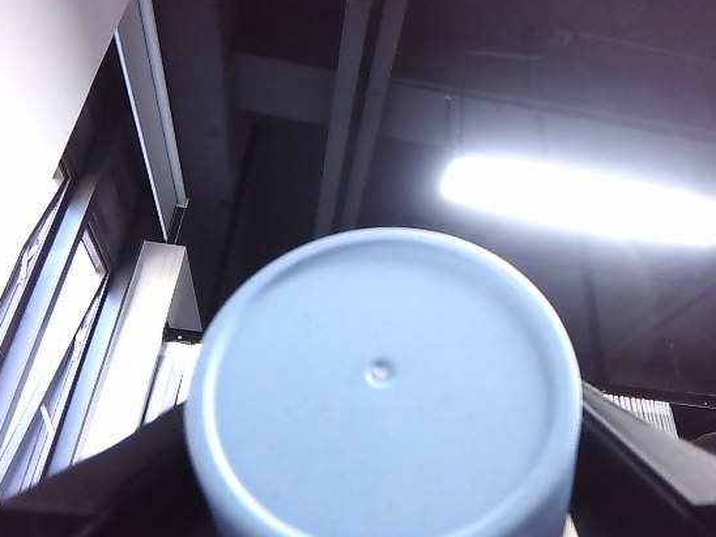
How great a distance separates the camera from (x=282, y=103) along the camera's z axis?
2.724 m

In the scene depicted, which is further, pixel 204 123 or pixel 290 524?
pixel 204 123

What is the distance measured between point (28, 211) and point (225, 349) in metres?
1.681

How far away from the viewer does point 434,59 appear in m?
2.509

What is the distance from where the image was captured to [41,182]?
161.5 cm

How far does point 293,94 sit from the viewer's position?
8.768ft

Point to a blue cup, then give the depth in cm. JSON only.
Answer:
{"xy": [382, 397], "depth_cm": 9.6}

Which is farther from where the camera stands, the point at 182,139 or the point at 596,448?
the point at 182,139

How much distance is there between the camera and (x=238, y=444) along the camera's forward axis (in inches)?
3.61

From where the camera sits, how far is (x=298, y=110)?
2.739 m

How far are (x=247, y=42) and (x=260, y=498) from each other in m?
2.689

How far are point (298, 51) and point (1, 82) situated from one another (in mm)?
1419

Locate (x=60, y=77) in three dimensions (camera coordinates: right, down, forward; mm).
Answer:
(-774, -499, 1603)

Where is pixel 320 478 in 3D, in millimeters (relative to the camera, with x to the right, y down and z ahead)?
(-5, 31, 88)

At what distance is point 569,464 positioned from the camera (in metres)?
0.086

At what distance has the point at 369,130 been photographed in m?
2.688

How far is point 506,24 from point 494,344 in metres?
2.518

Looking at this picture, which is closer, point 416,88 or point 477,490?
point 477,490
